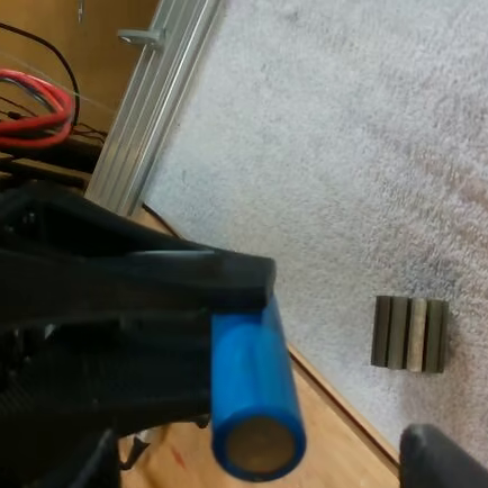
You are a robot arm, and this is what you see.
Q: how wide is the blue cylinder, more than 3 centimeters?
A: no
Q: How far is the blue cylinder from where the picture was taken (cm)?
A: about 13.1 centimeters
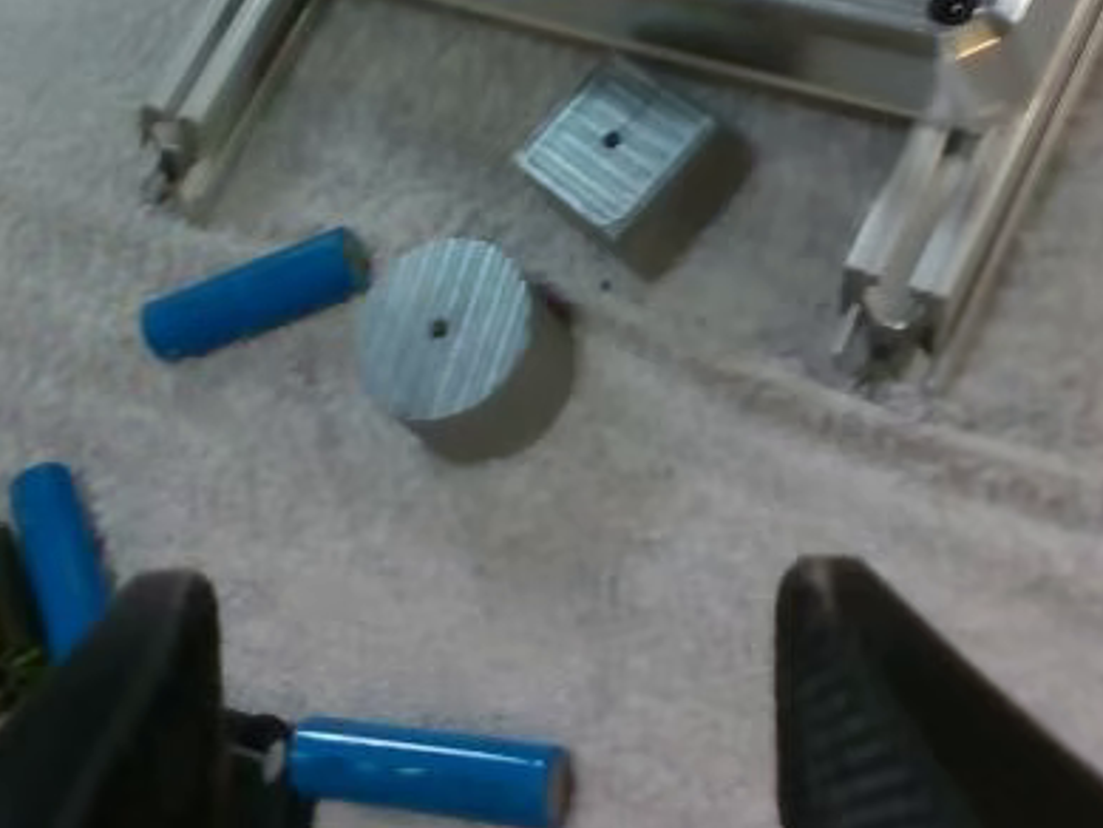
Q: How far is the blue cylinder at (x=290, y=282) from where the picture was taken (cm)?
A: about 47.2 centimeters
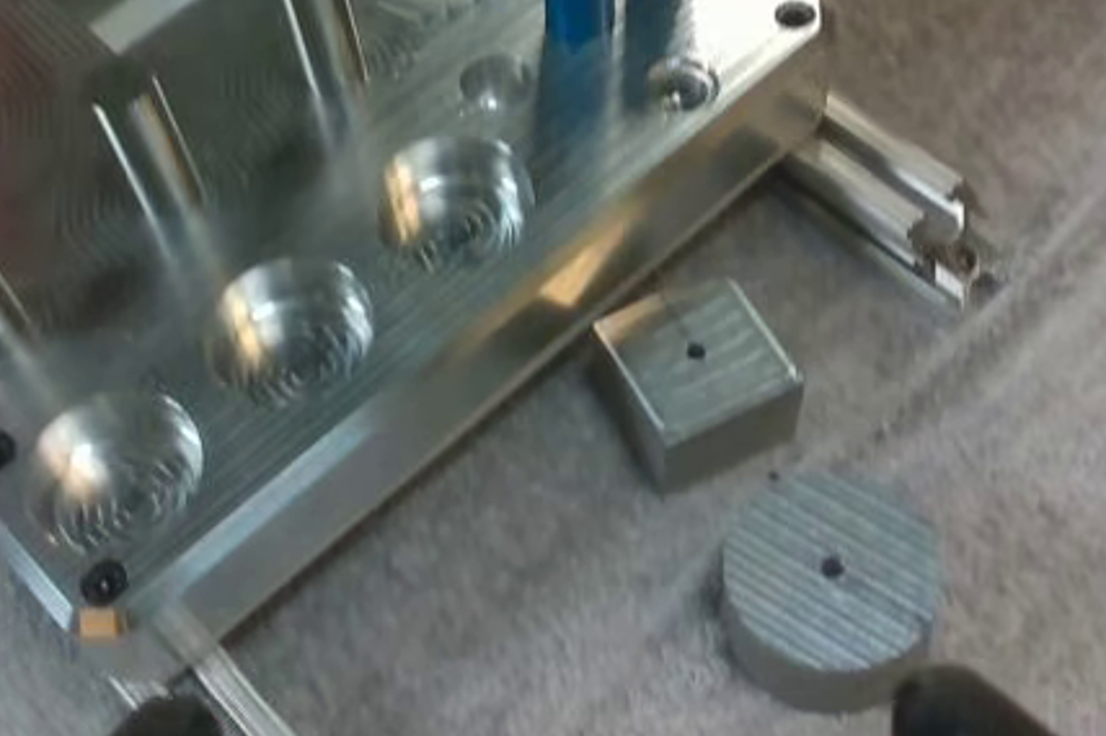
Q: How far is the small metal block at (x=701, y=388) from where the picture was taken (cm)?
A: about 38.6 centimeters
